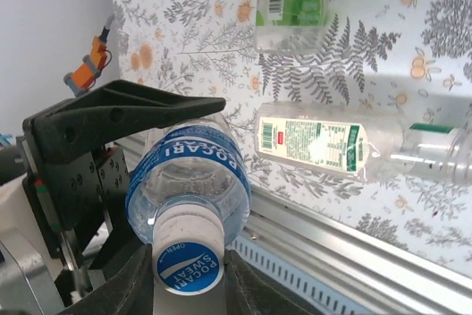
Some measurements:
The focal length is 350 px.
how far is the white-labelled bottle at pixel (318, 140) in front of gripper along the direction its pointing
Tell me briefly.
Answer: Approx. 16.9cm.
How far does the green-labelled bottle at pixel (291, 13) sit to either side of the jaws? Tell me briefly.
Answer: Approximately 8.5cm right.
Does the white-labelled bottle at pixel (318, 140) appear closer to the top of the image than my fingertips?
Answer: Yes.
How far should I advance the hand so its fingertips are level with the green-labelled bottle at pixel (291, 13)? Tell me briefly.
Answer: Around 24.8cm to go.
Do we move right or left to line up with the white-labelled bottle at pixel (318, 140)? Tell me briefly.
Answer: Right, I think.
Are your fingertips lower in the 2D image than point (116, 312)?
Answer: No.
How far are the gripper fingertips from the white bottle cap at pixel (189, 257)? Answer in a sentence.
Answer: The gap is 1.7cm.
